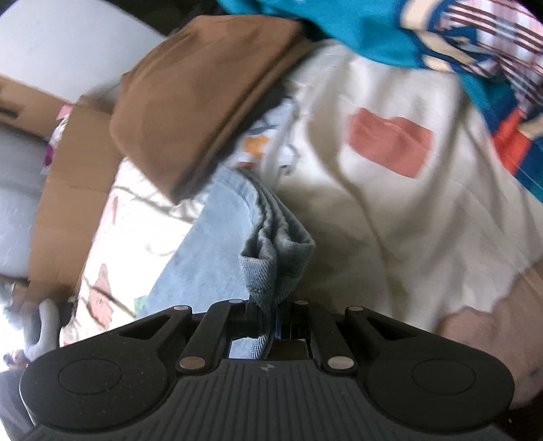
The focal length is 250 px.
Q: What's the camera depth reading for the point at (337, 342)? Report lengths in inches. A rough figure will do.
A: 3 inches
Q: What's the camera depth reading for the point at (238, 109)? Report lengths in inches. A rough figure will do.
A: 11 inches
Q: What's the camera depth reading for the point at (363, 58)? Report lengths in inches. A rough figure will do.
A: 8 inches
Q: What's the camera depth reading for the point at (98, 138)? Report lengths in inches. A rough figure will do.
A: 19 inches
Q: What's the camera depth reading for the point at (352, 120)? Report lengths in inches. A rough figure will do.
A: 8 inches
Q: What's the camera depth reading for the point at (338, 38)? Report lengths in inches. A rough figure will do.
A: 8 inches
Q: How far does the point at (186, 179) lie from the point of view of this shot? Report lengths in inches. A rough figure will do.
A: 12 inches
